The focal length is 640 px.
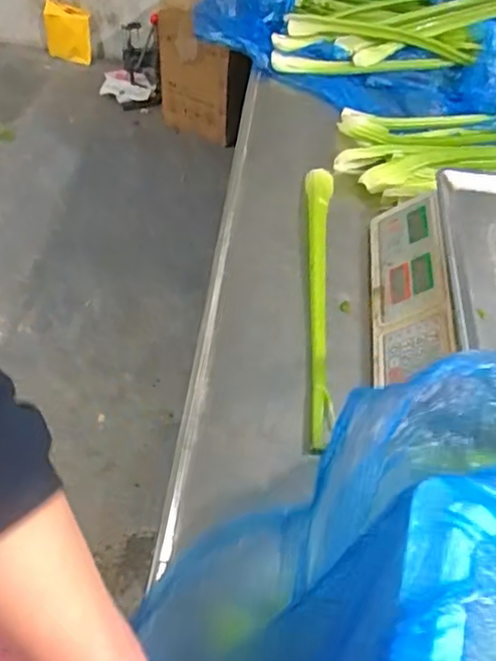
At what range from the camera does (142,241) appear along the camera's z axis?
76.70 inches

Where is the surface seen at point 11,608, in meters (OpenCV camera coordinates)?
(-0.131, 0.153, 0.359)

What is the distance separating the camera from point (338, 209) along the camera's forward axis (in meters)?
0.94

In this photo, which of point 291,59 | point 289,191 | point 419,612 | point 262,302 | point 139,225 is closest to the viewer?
point 419,612

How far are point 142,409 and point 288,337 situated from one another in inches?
37.37

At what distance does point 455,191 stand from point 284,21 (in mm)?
532

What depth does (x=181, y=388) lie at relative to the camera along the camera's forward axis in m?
1.67

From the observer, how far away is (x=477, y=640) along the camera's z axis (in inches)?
11.15

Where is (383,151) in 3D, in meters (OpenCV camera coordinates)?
(0.205, -0.274, 0.963)

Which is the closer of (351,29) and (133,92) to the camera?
(351,29)

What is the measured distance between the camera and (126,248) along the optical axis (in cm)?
197.8

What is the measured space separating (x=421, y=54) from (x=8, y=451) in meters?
1.05

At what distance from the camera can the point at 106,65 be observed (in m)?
2.43

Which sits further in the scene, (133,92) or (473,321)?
(133,92)

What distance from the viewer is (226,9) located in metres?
1.21

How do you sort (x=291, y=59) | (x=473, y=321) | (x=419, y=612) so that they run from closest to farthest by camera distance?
(x=419, y=612) < (x=473, y=321) < (x=291, y=59)

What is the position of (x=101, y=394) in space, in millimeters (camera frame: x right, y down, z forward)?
(-403, 174, 1777)

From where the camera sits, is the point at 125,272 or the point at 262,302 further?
the point at 125,272

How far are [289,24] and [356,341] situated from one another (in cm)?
64.2

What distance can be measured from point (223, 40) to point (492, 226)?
658mm

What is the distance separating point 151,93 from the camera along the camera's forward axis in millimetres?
2343

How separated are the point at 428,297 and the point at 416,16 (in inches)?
27.01

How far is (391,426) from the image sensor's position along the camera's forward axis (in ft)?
1.71
